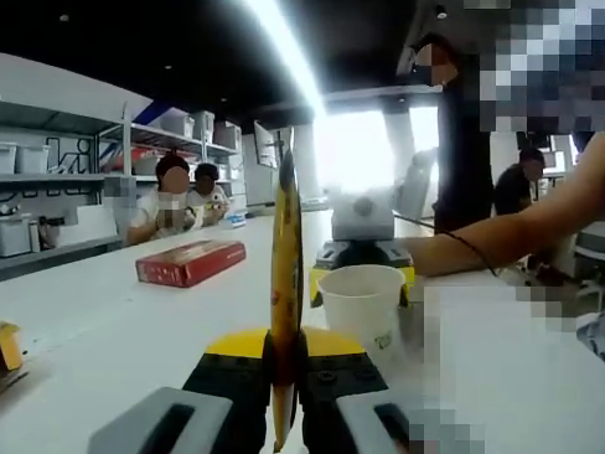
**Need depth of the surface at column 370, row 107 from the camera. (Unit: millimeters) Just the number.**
4734

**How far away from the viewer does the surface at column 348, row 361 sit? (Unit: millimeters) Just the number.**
84

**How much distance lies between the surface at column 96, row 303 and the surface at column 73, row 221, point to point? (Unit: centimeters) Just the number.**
203.5

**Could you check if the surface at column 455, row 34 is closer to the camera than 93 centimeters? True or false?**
False.

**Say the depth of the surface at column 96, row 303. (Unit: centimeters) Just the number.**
35.7

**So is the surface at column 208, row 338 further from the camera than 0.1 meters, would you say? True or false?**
True.

